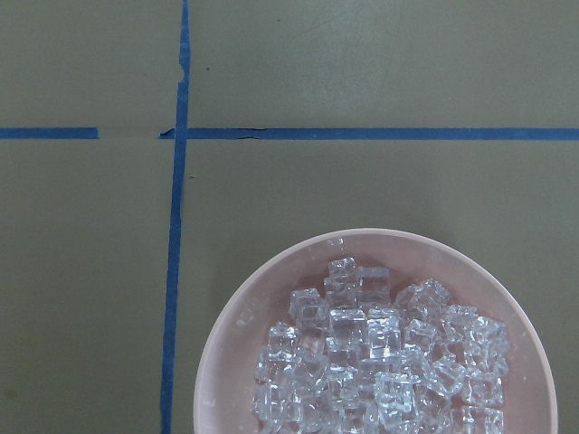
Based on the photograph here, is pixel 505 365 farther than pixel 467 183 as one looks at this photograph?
No

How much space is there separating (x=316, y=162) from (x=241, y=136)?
0.068 m

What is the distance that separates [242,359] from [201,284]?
80 mm

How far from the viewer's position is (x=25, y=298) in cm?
35.0

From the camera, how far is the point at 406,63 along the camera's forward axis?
1.176 ft

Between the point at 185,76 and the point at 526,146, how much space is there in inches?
11.60

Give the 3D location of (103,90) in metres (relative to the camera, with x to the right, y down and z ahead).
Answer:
(-0.164, -0.110, 0.367)

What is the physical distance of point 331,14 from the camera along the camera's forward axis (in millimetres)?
366

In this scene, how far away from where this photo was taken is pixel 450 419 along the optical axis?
279mm

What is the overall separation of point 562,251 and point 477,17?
21.0 cm

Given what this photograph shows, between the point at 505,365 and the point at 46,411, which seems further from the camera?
the point at 46,411

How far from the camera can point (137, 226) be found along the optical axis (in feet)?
1.158

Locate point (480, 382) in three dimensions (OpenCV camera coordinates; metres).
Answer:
(0.125, 0.110, 0.274)

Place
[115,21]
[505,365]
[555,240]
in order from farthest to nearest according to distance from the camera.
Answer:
1. [115,21]
2. [555,240]
3. [505,365]

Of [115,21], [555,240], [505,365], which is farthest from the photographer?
[115,21]

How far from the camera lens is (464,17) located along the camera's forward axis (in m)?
0.361

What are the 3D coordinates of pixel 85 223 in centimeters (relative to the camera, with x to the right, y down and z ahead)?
(-17.4, 0.7, 35.5)

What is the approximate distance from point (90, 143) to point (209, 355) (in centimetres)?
22.6

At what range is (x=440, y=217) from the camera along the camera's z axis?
344mm

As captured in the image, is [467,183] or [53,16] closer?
[467,183]

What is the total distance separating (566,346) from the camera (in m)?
0.331

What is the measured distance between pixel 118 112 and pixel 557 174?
0.374 metres

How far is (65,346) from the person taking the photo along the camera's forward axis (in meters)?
0.345
